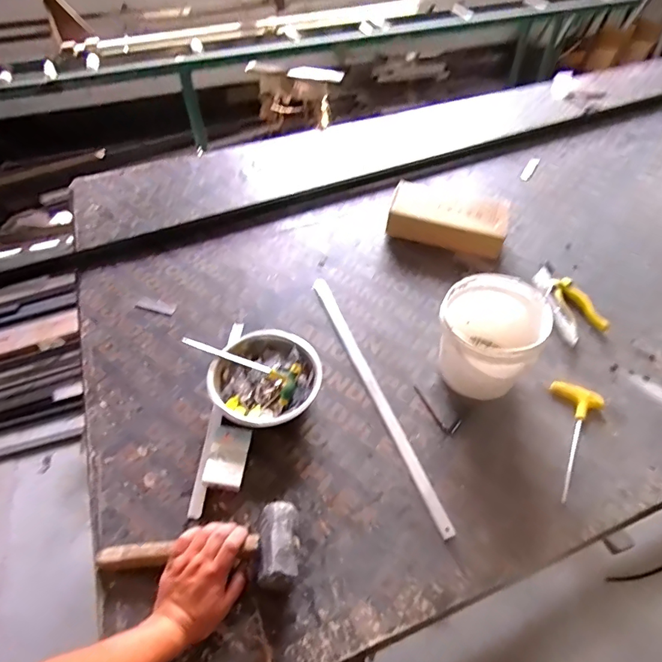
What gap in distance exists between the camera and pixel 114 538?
0.625m

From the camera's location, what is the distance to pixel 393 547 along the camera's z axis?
0.624 m

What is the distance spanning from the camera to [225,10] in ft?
7.490

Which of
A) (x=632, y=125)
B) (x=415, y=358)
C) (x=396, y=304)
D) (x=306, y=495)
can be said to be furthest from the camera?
(x=632, y=125)

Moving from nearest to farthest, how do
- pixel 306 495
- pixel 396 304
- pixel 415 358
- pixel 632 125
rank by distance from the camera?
pixel 306 495, pixel 415 358, pixel 396 304, pixel 632 125

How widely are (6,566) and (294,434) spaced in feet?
3.904

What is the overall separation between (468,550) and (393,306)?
464mm

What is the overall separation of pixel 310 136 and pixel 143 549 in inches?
44.56

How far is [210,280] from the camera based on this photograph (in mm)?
960

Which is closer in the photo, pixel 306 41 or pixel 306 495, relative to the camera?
pixel 306 495

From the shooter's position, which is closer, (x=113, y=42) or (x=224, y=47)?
(x=113, y=42)

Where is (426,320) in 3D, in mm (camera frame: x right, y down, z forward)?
(189, -21, 897)

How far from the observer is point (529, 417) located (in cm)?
75.7

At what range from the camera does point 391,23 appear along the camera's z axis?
2.203 meters

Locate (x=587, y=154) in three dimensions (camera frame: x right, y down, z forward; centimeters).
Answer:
(72.3, -49.7, 127.2)

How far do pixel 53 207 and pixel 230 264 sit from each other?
1.975 meters

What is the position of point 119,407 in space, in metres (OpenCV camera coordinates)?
(-0.356, 0.129, 0.760)

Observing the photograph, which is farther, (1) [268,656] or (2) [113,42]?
(2) [113,42]

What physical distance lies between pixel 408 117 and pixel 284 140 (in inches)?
15.03

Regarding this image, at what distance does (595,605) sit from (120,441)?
131.1 centimetres

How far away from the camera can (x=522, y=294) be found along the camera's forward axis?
72.8 centimetres

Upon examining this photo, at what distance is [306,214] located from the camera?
109.8 centimetres

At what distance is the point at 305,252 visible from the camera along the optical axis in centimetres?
100.6
